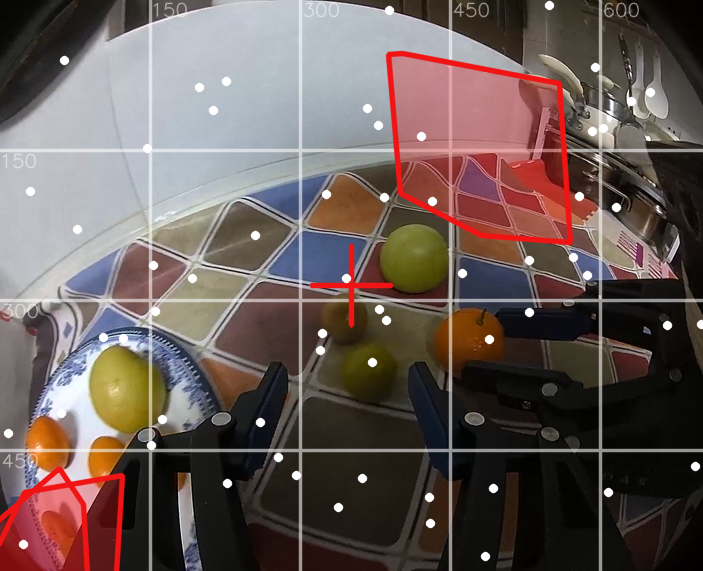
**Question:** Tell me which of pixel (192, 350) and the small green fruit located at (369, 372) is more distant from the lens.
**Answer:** Pixel (192, 350)

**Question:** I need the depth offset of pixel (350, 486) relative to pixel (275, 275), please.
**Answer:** Around -10.8 cm

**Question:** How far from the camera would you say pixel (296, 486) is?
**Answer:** Around 10.5 cm

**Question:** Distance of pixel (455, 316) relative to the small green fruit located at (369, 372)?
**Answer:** Around 5.6 cm

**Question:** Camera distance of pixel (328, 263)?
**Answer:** Around 22.3 cm

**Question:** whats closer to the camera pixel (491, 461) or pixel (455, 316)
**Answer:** Pixel (491, 461)

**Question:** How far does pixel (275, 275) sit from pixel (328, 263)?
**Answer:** Around 4.5 cm

